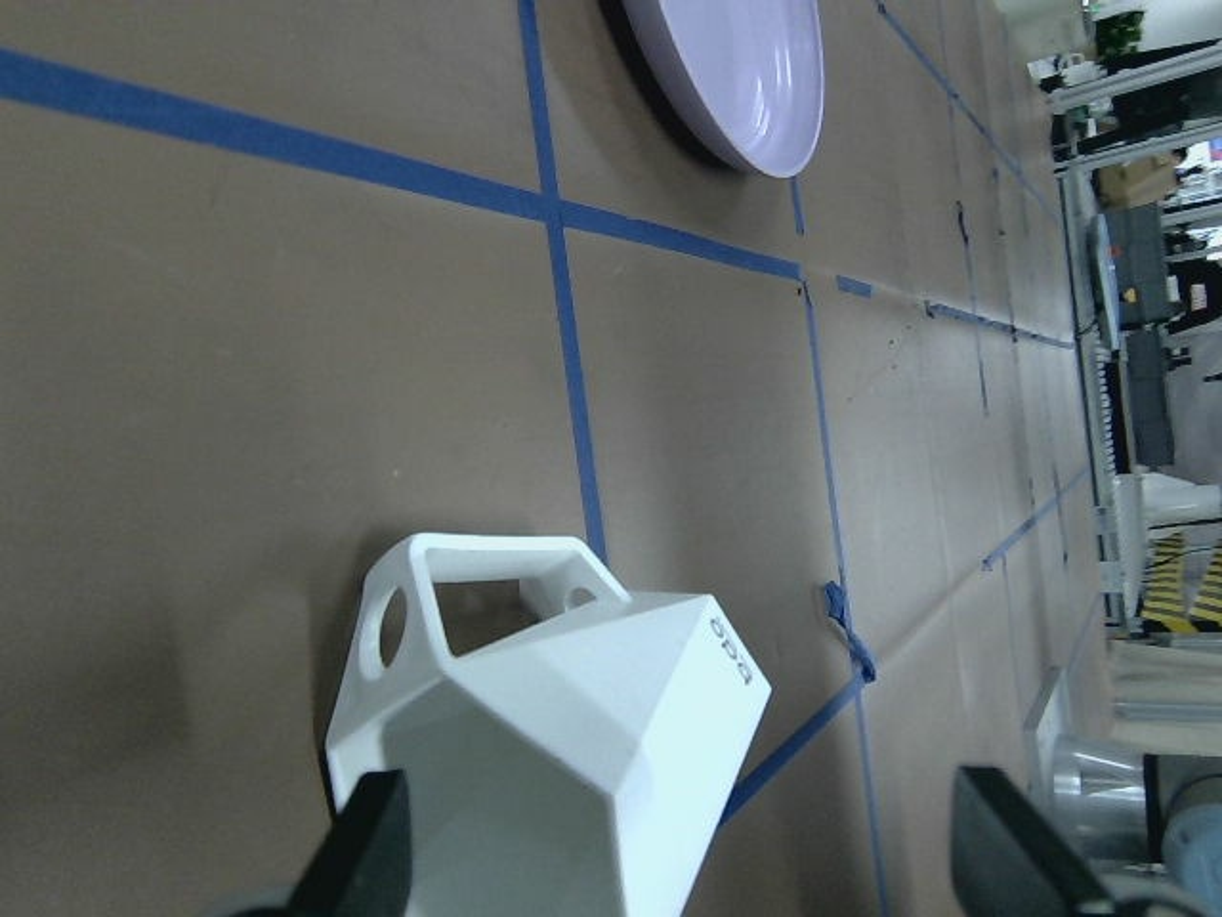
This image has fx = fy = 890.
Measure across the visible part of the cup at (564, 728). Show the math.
Actual span ≈ 11.2 cm
Endpoints: (331, 722), (755, 734)
Span in pixels = √((755 - 331)² + (734 - 722)²) = 424 px
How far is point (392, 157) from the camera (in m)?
0.248
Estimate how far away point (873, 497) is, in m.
0.576
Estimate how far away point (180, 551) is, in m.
0.185
